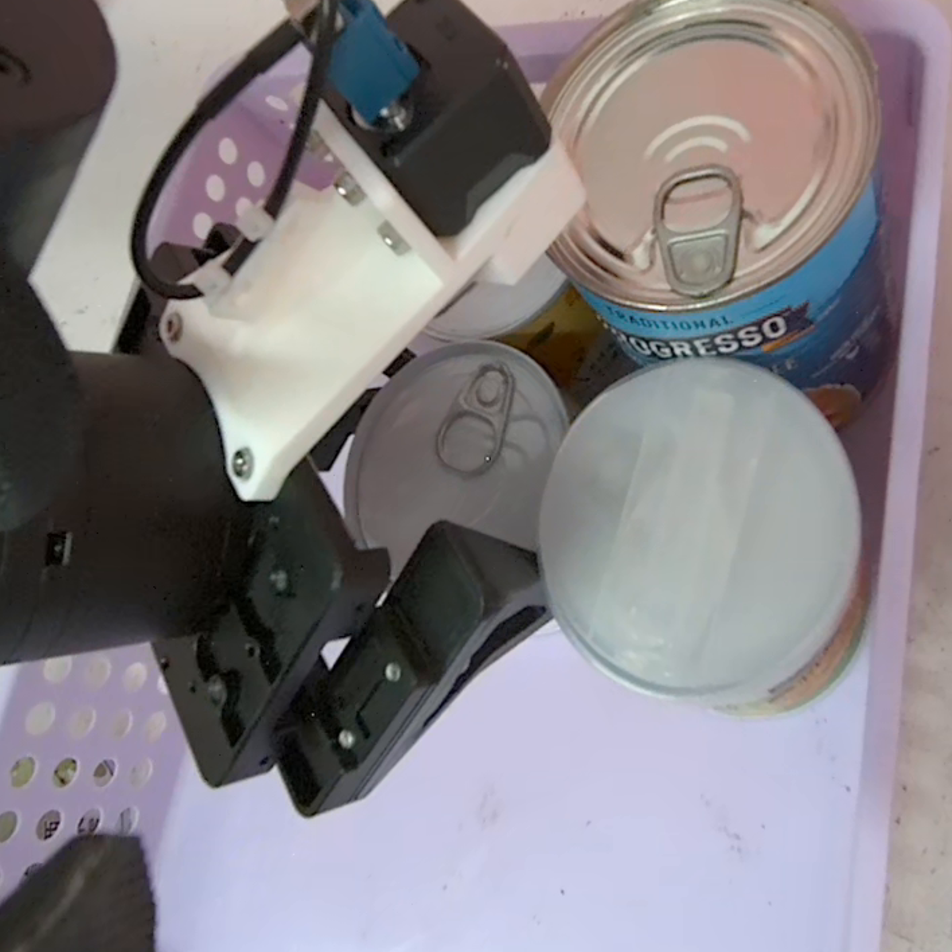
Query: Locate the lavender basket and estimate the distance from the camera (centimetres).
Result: (580, 898), 27.3 centimetres
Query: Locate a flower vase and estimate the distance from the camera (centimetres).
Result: No flower vase in view, so I can't say.
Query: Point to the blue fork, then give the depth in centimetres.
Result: The camera can't see the blue fork from here.
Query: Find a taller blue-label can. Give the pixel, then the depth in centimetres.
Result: (733, 186), 21.2 centimetres
